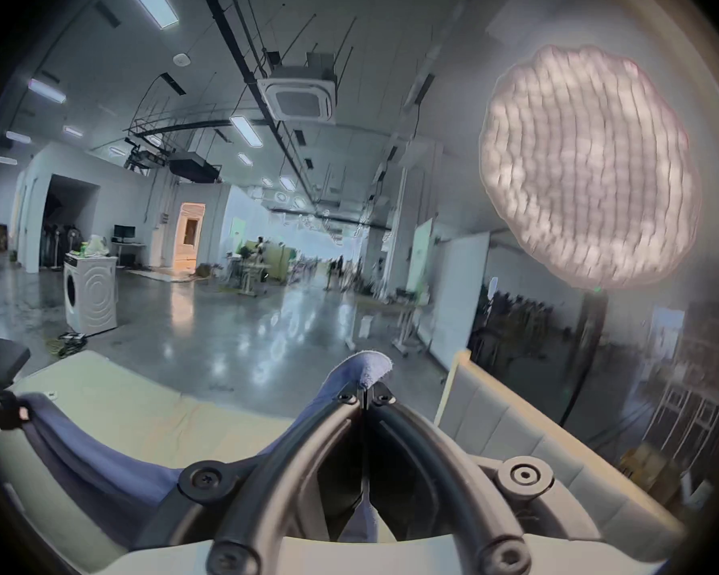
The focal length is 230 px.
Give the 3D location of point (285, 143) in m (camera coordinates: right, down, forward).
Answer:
(-1.817, -3.498, 4.691)

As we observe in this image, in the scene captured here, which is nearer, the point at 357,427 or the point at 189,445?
the point at 357,427

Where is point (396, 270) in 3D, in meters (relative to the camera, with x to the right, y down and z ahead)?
(0.866, -0.394, 5.335)

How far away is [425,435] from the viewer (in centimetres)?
6.3

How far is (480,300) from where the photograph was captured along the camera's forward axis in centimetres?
231.8

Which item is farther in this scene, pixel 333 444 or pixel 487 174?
pixel 487 174

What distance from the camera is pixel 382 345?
3300 mm

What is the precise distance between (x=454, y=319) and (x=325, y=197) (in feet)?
18.589

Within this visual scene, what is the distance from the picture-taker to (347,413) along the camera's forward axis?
0.082 meters

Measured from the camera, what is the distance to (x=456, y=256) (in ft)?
10.155

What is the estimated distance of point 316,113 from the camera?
2.660 metres

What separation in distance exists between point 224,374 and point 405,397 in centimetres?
168.6

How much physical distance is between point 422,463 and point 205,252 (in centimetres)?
721.2

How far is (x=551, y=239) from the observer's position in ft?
2.063

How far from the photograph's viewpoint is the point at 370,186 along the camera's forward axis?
6.974 m

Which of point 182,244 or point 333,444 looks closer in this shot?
point 333,444

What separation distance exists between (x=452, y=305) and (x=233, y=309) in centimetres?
370.2

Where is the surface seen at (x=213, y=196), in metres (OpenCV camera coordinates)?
(-4.286, -2.665, 5.493)

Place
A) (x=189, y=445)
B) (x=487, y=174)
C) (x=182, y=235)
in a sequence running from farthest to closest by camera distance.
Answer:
(x=182, y=235), (x=487, y=174), (x=189, y=445)

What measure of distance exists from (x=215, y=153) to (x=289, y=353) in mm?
6227

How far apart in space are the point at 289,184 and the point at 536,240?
692.6 centimetres

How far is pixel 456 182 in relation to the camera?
5.127 meters

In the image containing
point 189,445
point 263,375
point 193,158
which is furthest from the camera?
point 193,158
